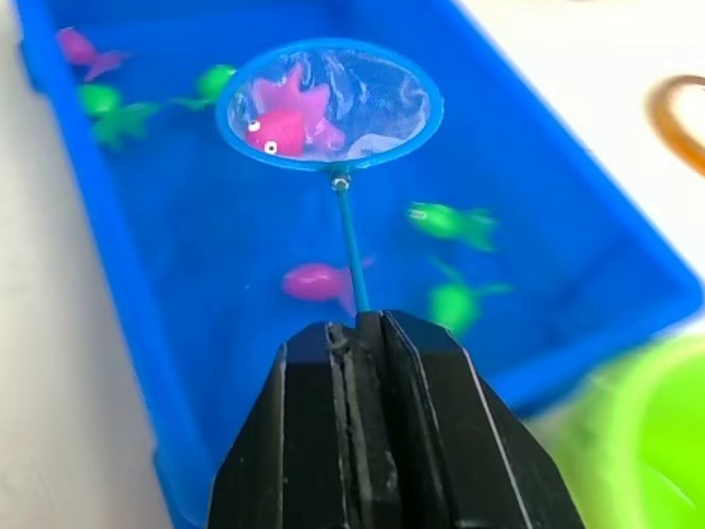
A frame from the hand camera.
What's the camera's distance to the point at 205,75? approximately 275 mm
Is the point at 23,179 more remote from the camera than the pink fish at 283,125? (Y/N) Y
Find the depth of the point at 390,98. approximately 216 mm
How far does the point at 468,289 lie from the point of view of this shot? approximately 248 mm
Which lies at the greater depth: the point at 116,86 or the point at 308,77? the point at 116,86
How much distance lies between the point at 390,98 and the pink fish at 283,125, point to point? approximately 42 mm
